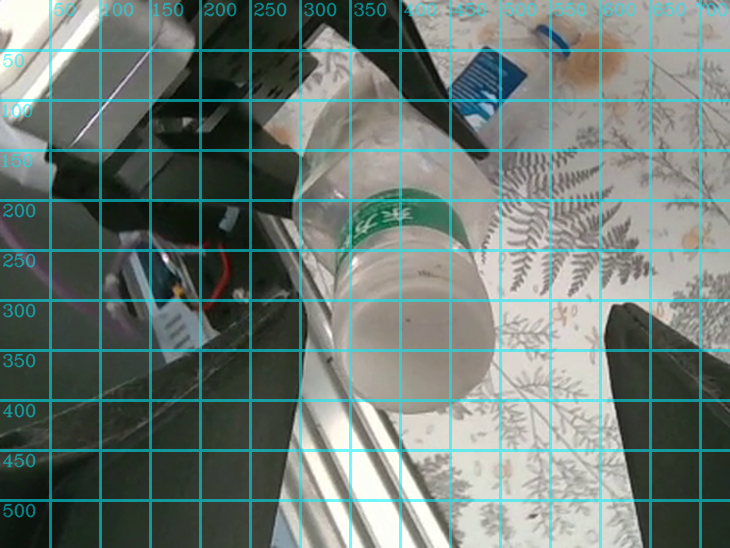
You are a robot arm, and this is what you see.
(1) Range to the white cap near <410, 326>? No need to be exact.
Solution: 0.17 m
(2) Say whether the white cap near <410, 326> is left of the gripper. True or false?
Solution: true
